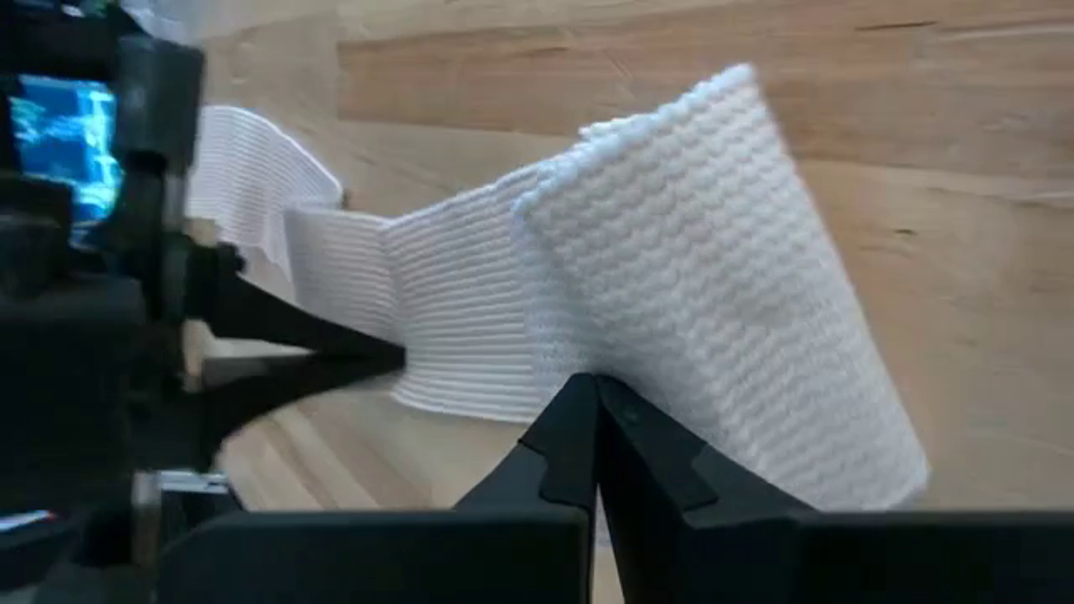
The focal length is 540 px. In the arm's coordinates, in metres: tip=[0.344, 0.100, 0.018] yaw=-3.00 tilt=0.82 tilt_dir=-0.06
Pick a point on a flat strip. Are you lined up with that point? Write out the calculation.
Flat strip: at (646, 319)
Spot straight below the gripper: (680, 364)
Gap right in the image ≈ 0.010 m (measured in the arm's xy plane; from this camera angle, the point appears left of the landing spot)
Gap up in the image ≈ 0.018 m
Image right, in the arm's axes = (cos(yaw), sin(yaw)) = (cos(-3.00), sin(-3.00)) = (-0.990, -0.141)
Image up, in the arm's axes = (-sin(yaw), cos(yaw)) = (0.141, -0.990)
Move = gap right × image right + gap up × image up = 0.010 × (-0.990, -0.141) + 0.018 × (0.141, -0.990) = (-0.007, -0.019) m
New position = tip + move = (0.344, 0.100) + (-0.007, -0.019) = (0.337, 0.081) m
Length of the move = √((-0.007)² + (-0.019)²) = 0.02025 m
Lined up (within 0.02 m)? 0.02025 ≥ 0.02, so no
